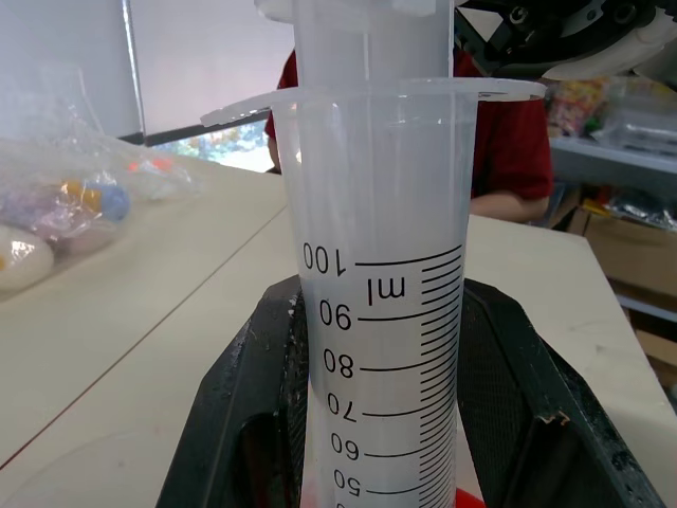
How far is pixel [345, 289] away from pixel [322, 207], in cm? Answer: 1.5 cm
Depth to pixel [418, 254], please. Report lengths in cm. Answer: 7.0 cm
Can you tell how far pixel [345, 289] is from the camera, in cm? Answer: 7.3 cm
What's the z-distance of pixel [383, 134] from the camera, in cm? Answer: 6.6 cm
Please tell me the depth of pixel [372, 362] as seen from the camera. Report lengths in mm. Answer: 76 mm
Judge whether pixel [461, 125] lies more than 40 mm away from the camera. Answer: yes
